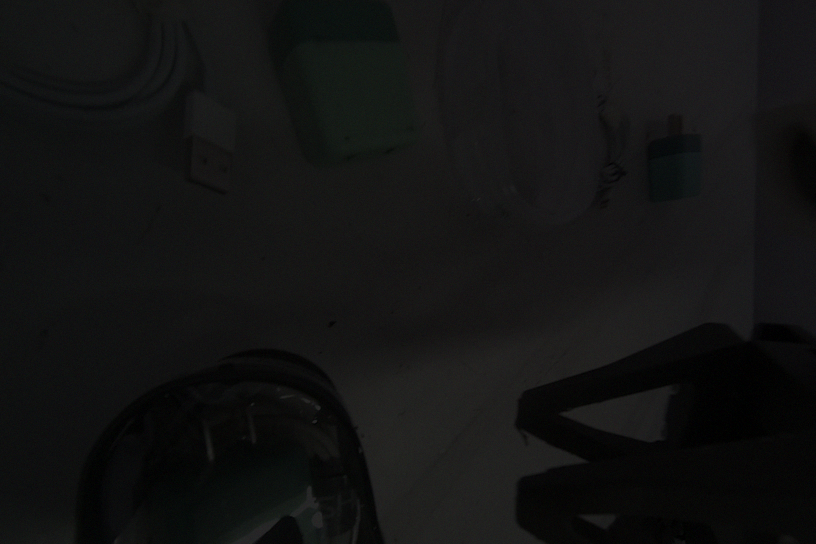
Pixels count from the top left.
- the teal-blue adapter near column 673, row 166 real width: 1.7 in
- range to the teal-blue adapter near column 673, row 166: 12.0 in
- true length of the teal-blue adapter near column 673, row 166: 2.6 in
